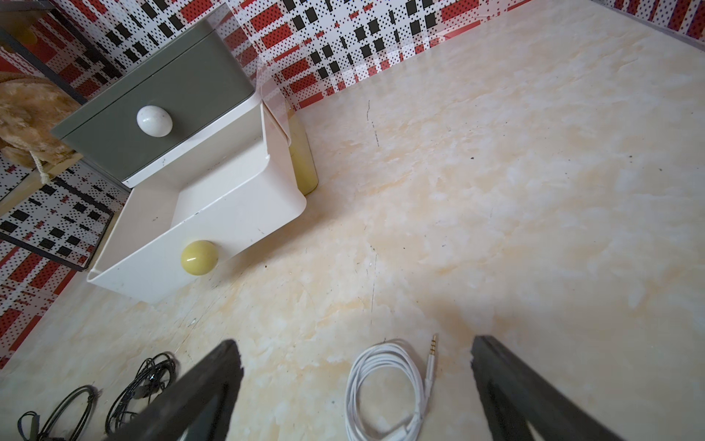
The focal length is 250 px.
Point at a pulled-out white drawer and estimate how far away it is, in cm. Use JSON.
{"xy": [221, 212], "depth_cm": 21.4}
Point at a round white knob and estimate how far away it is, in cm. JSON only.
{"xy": [155, 123], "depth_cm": 24.9}
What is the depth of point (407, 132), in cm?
37.6
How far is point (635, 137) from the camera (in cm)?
23.0
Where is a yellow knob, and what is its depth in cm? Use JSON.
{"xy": [199, 256], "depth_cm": 21.4}
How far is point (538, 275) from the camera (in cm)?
19.8
